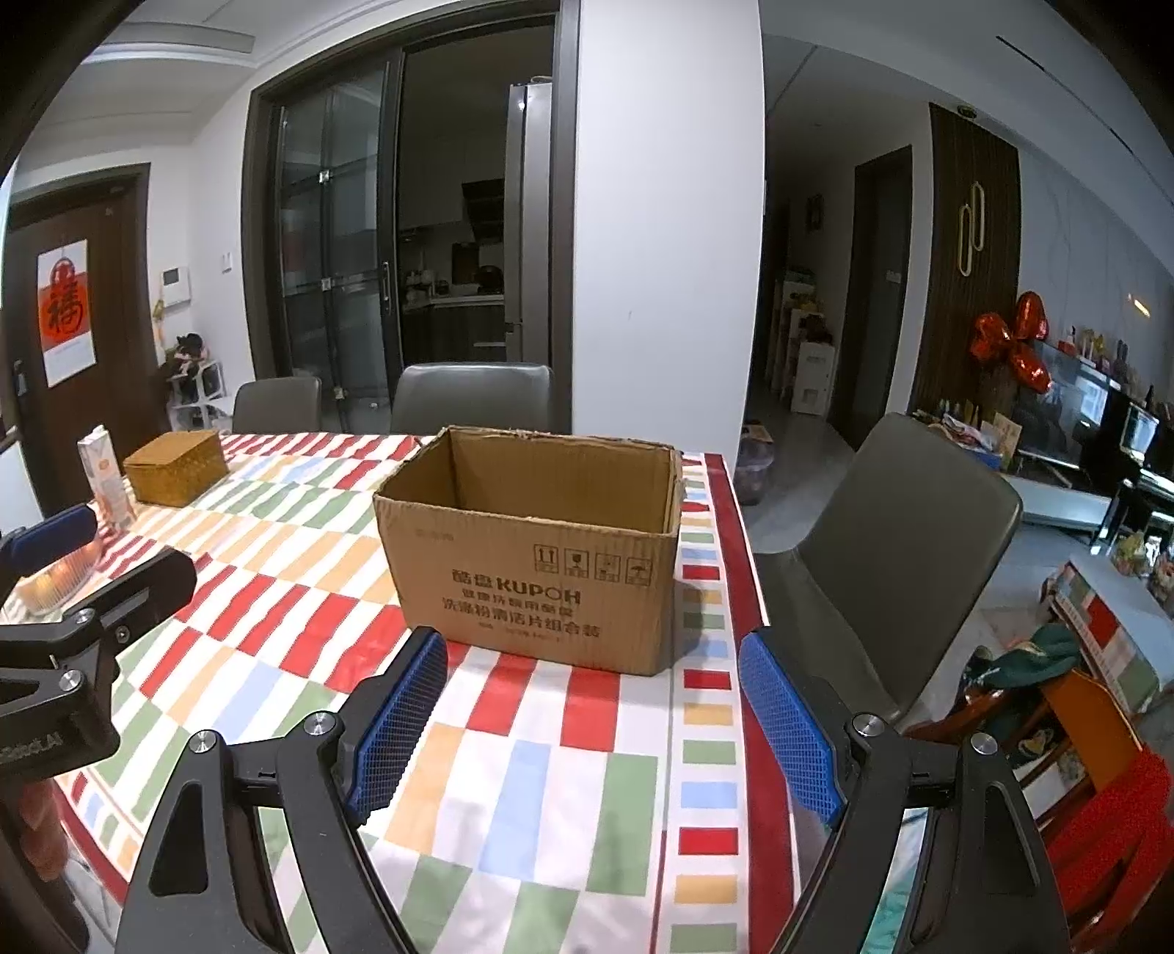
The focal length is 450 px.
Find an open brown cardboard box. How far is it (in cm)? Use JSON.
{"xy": [535, 557], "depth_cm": 31.3}
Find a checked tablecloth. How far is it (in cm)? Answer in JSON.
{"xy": [293, 587], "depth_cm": 43.6}
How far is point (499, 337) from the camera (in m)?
3.406
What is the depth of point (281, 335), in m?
1.662
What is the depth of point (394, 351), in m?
1.634
